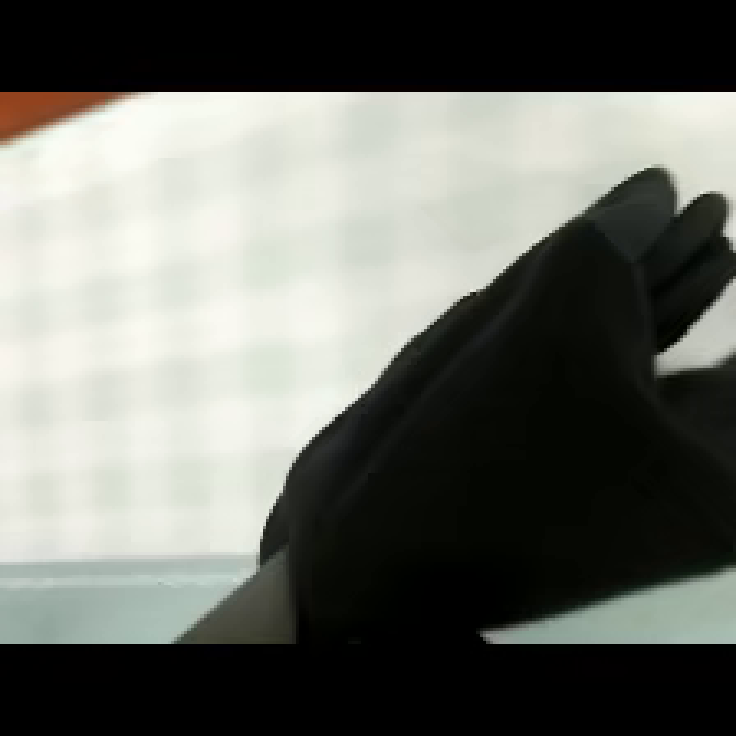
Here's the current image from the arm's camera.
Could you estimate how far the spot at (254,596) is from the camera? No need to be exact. 15 centimetres.
